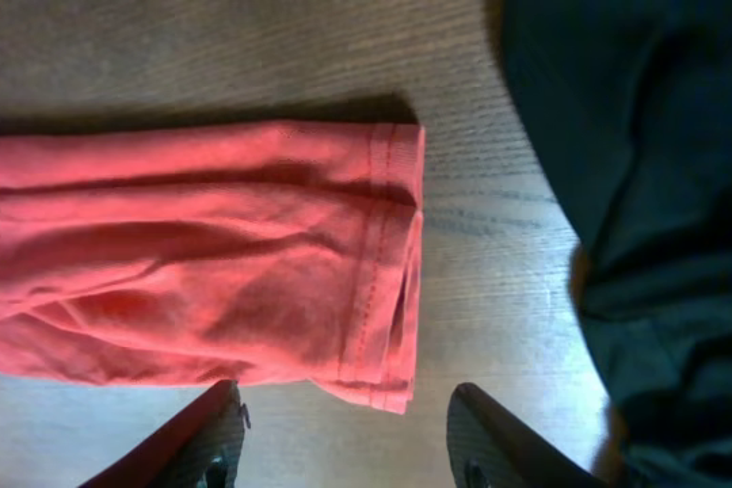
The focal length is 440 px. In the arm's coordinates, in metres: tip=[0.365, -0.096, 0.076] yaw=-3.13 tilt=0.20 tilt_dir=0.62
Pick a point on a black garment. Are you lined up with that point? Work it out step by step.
Black garment: pixel (644, 76)
Spot straight below the gripper: (374, 261)
Gap right in the picture: about 0.069 m
Gap up in the picture: about 0.057 m
Picture right, in the arm's axes = (cos(yaw), sin(yaw)) = (cos(-3.13), sin(-3.13)) = (-1.000, -0.012)
Picture up, in the arm's axes = (-sin(yaw), cos(yaw)) = (0.012, -1.000)
Move = gap right * picture right + gap up * picture up = 0.069 * (-1.000, -0.012) + 0.057 * (0.012, -1.000) = (-0.068, -0.058) m
Goal = tip + move = (0.365, -0.096) + (-0.068, -0.058) = (0.297, -0.154) m
Length of the move = sqrt((-0.068)^2 + (-0.058)^2) = 0.089 m
Lined up (within 0.02 m)? 0.089 >= 0.02, so no
